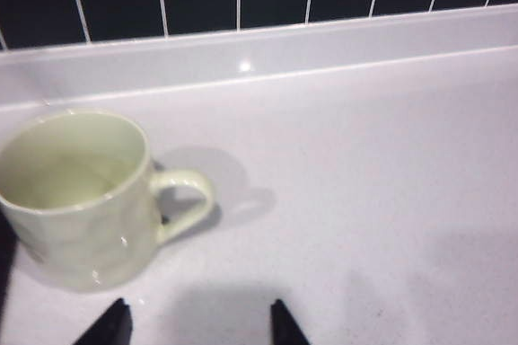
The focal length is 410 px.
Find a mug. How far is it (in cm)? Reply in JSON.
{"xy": [75, 183], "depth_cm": 29.2}
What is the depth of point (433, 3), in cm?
47.8
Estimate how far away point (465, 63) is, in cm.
50.8
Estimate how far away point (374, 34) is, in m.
0.470
